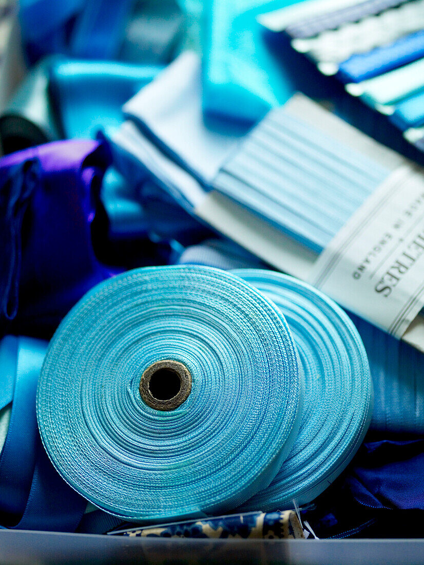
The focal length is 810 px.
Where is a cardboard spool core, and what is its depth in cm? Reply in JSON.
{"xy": [165, 384], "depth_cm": 30.7}
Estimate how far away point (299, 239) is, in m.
0.337
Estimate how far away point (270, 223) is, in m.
0.343
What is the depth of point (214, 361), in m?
0.301
